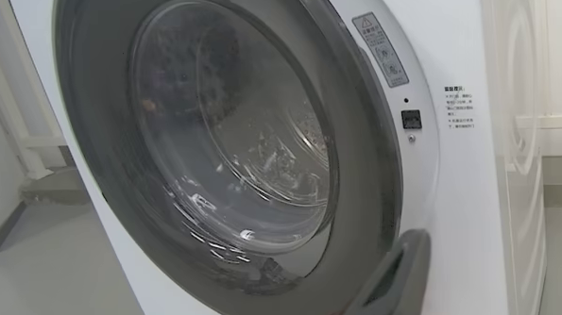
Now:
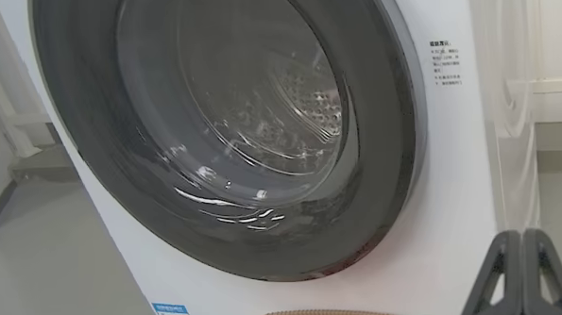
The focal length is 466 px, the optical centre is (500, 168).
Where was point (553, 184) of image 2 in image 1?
[559, 218]
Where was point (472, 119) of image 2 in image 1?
[483, 161]
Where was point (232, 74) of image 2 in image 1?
[250, 110]
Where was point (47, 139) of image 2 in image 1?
[59, 161]
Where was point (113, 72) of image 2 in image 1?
[135, 106]
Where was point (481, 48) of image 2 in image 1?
[493, 93]
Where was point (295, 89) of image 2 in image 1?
[307, 122]
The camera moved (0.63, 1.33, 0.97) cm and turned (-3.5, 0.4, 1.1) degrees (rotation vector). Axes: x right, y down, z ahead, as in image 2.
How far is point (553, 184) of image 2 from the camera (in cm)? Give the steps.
In image 1: (559, 218)
Lens distortion: small
With the camera's turn undone = (559, 218) rotated by (3.5, -0.4, -1.1) degrees = (556, 188)
Shift in y = 188 − 184 = 4 px, too small to triangulate
Estimated depth ≈ 119.3 cm
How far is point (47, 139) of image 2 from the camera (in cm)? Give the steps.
In image 1: (59, 161)
Lens distortion: too large to triangulate
Estimated depth ≈ 158.1 cm
